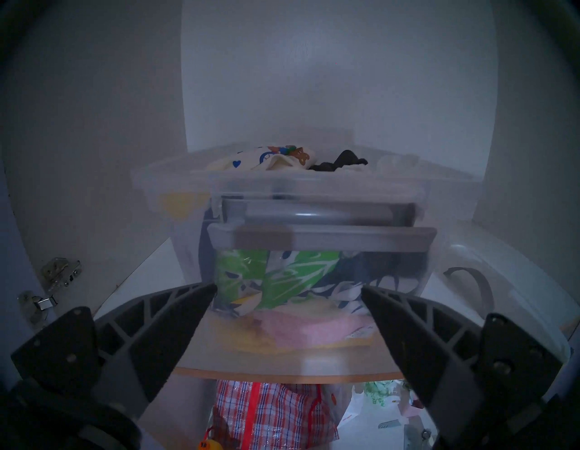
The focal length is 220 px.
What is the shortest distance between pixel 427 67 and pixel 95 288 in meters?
0.91

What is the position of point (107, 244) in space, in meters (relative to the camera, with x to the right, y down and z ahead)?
(-0.304, 0.035, 0.332)

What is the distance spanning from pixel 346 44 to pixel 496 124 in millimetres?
535

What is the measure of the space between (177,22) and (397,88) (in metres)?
0.62

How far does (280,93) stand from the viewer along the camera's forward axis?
56.7cm

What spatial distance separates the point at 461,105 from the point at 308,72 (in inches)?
18.35

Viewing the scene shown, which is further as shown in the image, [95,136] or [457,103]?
[457,103]

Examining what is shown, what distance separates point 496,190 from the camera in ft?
1.97

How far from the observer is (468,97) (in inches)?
21.60

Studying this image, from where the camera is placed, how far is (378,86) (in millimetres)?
554

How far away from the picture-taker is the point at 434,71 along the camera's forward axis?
528 mm

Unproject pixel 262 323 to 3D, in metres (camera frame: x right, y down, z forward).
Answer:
(-0.028, 0.108, 0.233)

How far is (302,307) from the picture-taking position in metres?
0.22

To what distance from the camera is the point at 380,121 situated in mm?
592

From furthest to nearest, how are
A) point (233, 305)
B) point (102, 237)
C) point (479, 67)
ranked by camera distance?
point (479, 67) → point (102, 237) → point (233, 305)

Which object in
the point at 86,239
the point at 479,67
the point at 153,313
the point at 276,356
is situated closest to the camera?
the point at 153,313

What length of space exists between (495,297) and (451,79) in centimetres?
59.7

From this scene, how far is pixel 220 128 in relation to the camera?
1.980 ft

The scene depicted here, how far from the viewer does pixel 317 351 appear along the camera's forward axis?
26.4 centimetres

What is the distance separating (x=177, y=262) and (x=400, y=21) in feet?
2.68

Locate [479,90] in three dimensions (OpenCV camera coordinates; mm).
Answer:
(583, -407, 536)

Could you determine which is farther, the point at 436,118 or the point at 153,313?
the point at 436,118

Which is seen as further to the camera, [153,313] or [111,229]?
[111,229]
